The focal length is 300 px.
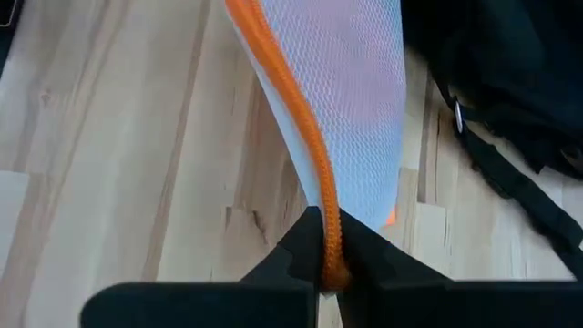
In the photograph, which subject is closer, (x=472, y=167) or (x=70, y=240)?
(x=70, y=240)

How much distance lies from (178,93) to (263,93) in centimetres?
7.3

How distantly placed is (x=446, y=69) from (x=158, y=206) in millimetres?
284

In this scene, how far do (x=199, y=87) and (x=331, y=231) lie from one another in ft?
0.702

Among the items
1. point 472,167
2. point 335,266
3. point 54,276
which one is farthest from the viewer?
point 472,167

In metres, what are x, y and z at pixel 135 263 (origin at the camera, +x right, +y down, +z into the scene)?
(-0.127, 0.078, 0.233)

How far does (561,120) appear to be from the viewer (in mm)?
256

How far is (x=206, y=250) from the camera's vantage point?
244mm

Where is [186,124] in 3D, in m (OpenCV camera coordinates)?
(-0.092, -0.036, 0.252)

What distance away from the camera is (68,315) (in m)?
0.220

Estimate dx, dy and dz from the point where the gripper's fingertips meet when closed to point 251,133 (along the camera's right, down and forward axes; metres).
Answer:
(-0.048, -0.047, 0.153)

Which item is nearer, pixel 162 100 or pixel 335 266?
pixel 335 266

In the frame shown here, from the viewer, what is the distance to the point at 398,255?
0.067m

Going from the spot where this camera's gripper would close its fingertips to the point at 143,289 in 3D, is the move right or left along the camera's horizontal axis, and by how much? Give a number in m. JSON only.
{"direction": "left", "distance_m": 0.028}

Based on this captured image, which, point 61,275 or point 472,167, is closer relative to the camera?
point 61,275

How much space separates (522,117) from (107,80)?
366 mm

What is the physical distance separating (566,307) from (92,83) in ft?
0.978

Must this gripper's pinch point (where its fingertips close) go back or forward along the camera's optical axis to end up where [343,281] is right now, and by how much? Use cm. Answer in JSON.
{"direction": "back", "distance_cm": 3.1}

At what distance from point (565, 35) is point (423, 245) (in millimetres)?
233

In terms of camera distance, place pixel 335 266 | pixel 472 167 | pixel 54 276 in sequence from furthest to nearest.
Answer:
pixel 472 167 > pixel 54 276 > pixel 335 266

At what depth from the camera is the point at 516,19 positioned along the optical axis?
0.810 feet

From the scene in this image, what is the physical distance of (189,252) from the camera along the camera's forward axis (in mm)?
241

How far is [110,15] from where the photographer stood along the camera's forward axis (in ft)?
0.816

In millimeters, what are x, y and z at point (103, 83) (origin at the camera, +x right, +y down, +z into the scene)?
(-158, -69, 242)

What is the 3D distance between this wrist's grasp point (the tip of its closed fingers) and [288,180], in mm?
156

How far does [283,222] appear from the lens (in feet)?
0.850

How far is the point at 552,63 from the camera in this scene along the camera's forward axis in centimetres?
26.3
